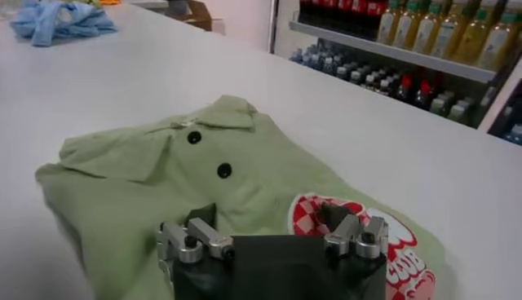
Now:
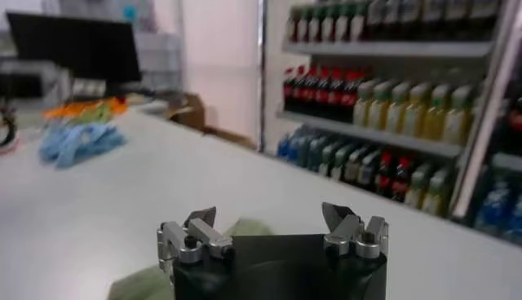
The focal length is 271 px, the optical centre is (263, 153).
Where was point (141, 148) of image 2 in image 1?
[132, 37]
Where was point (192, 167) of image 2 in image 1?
[187, 59]
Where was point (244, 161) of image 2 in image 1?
[247, 58]
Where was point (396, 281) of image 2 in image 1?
[406, 184]
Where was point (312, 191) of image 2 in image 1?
[322, 93]
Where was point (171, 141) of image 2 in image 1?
[167, 33]
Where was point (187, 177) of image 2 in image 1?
[180, 67]
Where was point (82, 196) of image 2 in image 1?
[60, 75]
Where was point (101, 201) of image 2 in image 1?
[81, 81]
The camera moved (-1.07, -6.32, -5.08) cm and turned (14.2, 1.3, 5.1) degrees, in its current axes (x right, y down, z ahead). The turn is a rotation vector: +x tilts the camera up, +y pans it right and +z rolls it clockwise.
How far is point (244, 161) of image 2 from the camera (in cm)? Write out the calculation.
In image 1: (247, 58)
Lens distortion: small
Without the rotation = (247, 58) rotated by (-14.2, -1.3, -5.1) degrees = (237, 130)
Shift in y = 130 - 161 = -31 px
Pixels from centre = 130 - 153 = -23 px
Depth = (focal length * move down - pixels from centre * move ahead) / shift = (271 * (-6.32) - (-23) * (-5.08)) / (-31) = (-1712.72 - 116.84) / (-31) = -1829.56 / (-31) = 59.0 cm
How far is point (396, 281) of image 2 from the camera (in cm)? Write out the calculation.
In image 1: (406, 184)
Lens distortion: small
Without the rotation = (406, 184) rotated by (-14.2, -1.3, -5.1) degrees = (411, 241)
Shift in y = 241 - 281 = -40 px
Pixels from centre = 241 - 153 = 88 px
Depth = (focal length * move down - pixels from centre * move ahead) / shift = (271 * (-6.32) - 88 * (-5.08)) / (-40) = (-1712.72 - (-447.04)) / (-40) = -1265.68 / (-40) = 31.6 cm
